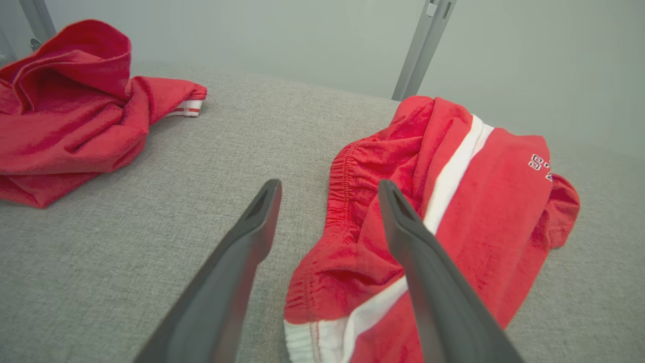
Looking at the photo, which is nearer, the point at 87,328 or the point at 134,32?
the point at 87,328

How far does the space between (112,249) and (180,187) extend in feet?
0.182

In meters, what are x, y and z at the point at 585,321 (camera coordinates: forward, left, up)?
(0.159, -0.185, -0.105)

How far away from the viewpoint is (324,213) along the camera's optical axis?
184mm

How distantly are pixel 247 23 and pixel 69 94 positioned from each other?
1.588ft

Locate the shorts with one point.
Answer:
[468, 201]

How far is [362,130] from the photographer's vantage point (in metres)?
0.278

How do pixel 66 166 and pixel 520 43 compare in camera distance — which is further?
pixel 520 43

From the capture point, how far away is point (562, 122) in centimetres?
66.6

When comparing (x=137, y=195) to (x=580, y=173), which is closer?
(x=137, y=195)

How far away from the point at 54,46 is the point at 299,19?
1.626 ft

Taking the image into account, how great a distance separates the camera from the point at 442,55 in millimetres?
590

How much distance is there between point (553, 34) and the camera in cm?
53.8

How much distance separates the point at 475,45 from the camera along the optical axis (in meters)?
0.570

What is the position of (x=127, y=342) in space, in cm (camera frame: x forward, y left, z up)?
(11.4, 9.5, -8.3)

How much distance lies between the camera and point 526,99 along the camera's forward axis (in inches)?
25.03

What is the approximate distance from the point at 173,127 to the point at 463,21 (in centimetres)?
63.4

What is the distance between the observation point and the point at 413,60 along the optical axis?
59.6 centimetres
